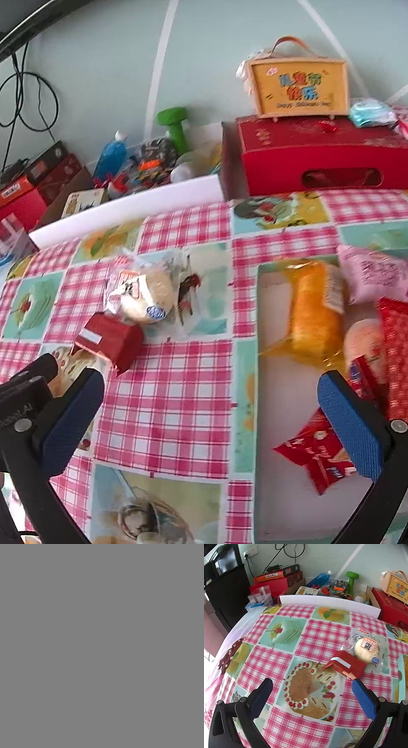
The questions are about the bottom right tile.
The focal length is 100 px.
What's the distance from my viewpoint to the white foam strip located at (328, 602)?
Looks like 31.8 cm.
Can you estimate how far the white foam strip located at (328, 602) is from pixel (295, 653)?
Close to 22.5 cm.
Looking at this photo, what's the depth of the green dumbbell located at (352, 580)?
It's 40.5 cm away.
Give the depth of the small red box located at (346, 666) relative to the camera.
Looks like 16.7 cm.
What is the depth value of pixel (295, 653)?
The depth is 22.6 cm.
So how far away from us is pixel (289, 728) in this picture?
The depth is 13.1 cm.
Depth reading at pixel (386, 647)?
Looks like 20.1 cm.
